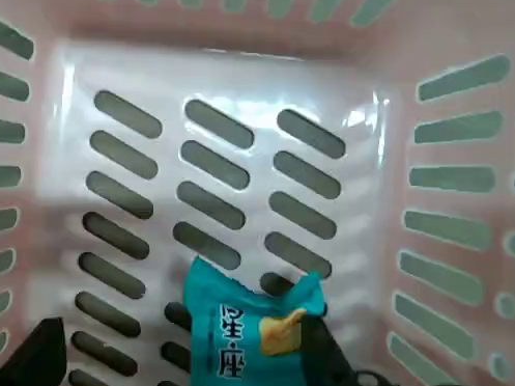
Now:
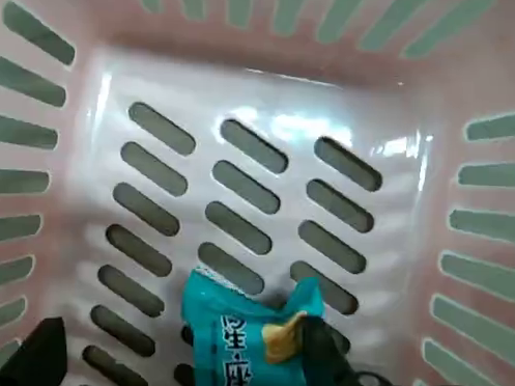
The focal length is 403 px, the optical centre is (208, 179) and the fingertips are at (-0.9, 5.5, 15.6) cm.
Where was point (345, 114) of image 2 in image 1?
[305, 86]
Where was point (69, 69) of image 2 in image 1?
[30, 62]
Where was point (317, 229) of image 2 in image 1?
[287, 200]
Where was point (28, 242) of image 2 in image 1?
[7, 235]
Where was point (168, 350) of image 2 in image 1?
[153, 329]
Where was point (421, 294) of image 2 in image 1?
[388, 251]
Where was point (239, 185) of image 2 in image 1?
[208, 163]
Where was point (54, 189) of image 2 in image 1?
[27, 182]
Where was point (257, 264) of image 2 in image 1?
[232, 239]
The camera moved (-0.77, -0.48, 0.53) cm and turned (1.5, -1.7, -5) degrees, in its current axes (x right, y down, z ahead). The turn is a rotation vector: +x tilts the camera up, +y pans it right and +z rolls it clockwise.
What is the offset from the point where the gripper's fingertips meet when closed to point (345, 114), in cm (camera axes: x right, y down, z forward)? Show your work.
In image 1: (305, 86)
Lens distortion: small
With the camera's turn undone = (305, 86) rotated by (-1.5, 1.7, 5) degrees = (324, 106)
Shift in x = 324 − 345 = -21 px
Pixels from centre = 324 − 208 = 116 px
Depth = (focal length × move right − pixels from centre × move ahead) / shift = (403 × (-0.77) − 116 × 0.53) / (-21) = (-310.31 − 61.48) / (-21) = -371.79 / (-21) = 17.7 cm
Right of the camera = (x − centre x) × depth / focal length = (345 − 208) × 17.7 / 403 = 6.0 cm
Down from the camera = (y − centre y) × depth / focal length = (114 − 179) × 17.7 / 403 = -2.9 cm
From the fingertips = (right, down, depth) − fingertips = (6.0, -2.9, 17.7) − (-0.9, 5.5, 15.6) = (6.9, -8.4, 2.1) cm
Between the fingers? no
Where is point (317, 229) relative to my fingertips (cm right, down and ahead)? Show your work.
In image 1: (287, 200)
Lens distortion: small
With the camera's turn undone = (287, 200) rotated by (-1.5, 1.7, 5) degrees = (297, 218)
Shift in x = 297 − 317 = -20 px
Pixels from centre = 297 − 208 = 89 px
Depth = (focal length × move right − pixels from centre × move ahead) / shift = (403 × (-0.77) − 89 × 0.53) / (-20) = (-310.31 − 47.17) / (-20) = -357.48 / (-20) = 17.9 cm
Right of the camera = (x − centre x) × depth / focal length = (317 − 208) × 17.9 / 403 = 4.8 cm
Down from the camera = (y − centre y) × depth / focal length = (229 − 179) × 17.9 / 403 = 2.2 cm
From the fingertips = (right, down, depth) − fingertips = (4.8, 2.2, 17.9) − (-0.9, 5.5, 15.6) = (5.7, -3.3, 2.3) cm
Between the fingers? no
